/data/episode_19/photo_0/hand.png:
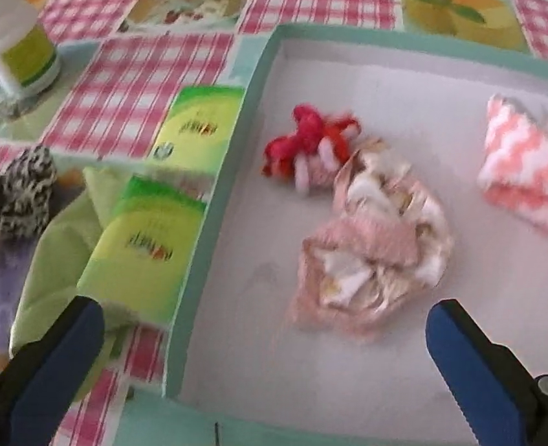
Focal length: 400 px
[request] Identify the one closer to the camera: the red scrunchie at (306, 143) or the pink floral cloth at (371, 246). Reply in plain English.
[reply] Checking the red scrunchie at (306, 143) against the pink floral cloth at (371, 246), the one with less depth is the pink floral cloth.
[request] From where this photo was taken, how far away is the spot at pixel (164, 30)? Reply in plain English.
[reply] The camera is separated from the spot at pixel (164, 30) by 29.5cm.
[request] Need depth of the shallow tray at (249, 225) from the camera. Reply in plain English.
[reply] The shallow tray at (249, 225) sits 20.5cm from the camera.
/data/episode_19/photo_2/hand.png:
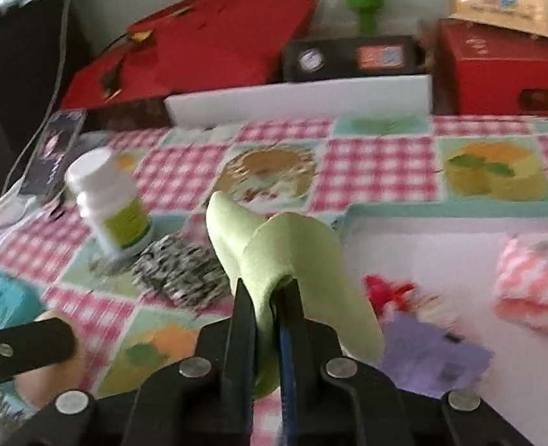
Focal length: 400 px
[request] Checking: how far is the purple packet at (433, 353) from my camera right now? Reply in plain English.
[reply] The range from the camera to the purple packet at (433, 353) is 19.4cm.
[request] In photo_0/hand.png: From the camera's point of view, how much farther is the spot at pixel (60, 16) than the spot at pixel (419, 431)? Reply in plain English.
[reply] The depth of the spot at pixel (60, 16) exceeds that of the spot at pixel (419, 431) by 18.1cm.
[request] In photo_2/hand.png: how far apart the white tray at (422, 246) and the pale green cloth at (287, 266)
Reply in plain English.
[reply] The vector from the white tray at (422, 246) to the pale green cloth at (287, 266) has a length of 22.0cm.
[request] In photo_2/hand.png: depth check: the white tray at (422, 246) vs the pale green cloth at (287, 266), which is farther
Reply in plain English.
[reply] Between the white tray at (422, 246) and the pale green cloth at (287, 266), the greater distance from the camera belongs to the white tray.
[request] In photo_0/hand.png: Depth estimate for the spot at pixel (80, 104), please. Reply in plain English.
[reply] The camera sees the spot at pixel (80, 104) at a depth of 26.7cm.
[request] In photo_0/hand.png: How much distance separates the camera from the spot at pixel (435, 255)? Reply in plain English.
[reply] Looking through the camera, the spot at pixel (435, 255) is about 16.4cm away.
